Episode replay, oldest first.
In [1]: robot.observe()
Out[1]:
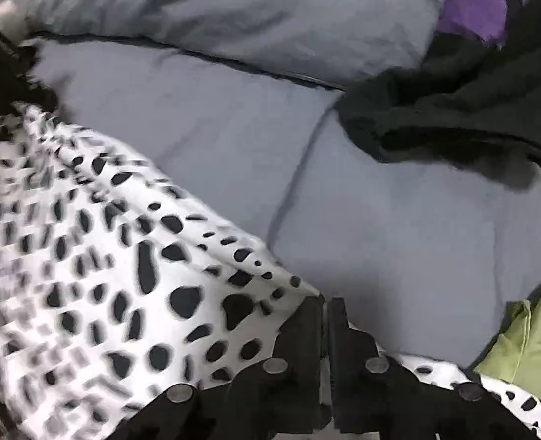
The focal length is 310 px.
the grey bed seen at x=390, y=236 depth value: 19 cm
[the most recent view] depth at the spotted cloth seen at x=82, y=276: 17 cm
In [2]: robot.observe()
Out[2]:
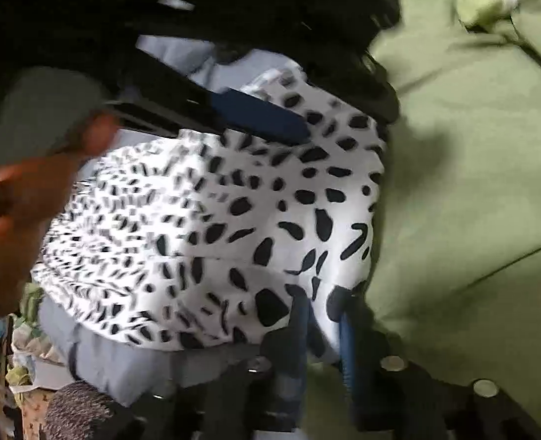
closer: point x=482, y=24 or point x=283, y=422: point x=283, y=422
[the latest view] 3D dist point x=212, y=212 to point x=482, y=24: 23 cm
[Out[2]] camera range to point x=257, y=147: 18 cm
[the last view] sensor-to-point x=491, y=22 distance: 14 cm
